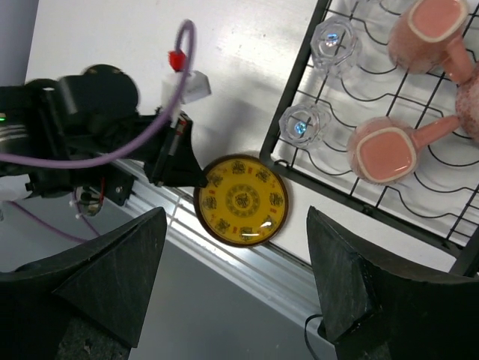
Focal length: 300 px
Prompt: If you stood behind the camera looking the way it points, which hand would be on the side of the dish rack near (x=432, y=205): right or left?
Response: right

Prompt: Should a rope on the mug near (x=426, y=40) be pulled rightwards to centre it in the frame?
Response: no

Prompt: Going by the picture, should the mug be shifted left or right to make it less off-centre?
Response: left

